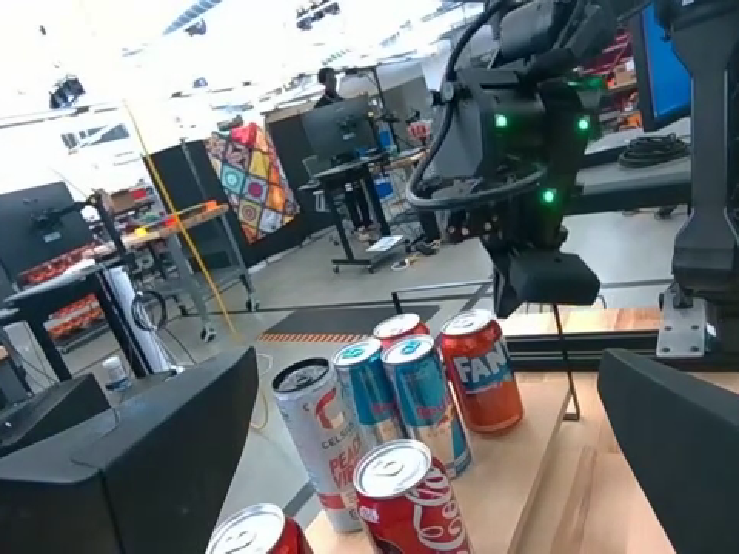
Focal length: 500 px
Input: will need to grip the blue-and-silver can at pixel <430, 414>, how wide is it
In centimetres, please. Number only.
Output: 4.7
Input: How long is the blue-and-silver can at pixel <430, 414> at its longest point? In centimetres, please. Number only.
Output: 13.9
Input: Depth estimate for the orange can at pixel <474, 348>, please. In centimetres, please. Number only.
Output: 49.8
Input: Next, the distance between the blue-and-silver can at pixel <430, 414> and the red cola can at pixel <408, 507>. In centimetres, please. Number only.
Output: 15.6
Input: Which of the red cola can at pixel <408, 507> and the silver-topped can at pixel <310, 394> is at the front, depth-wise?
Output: red cola can
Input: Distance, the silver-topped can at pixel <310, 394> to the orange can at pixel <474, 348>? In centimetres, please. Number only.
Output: 17.6
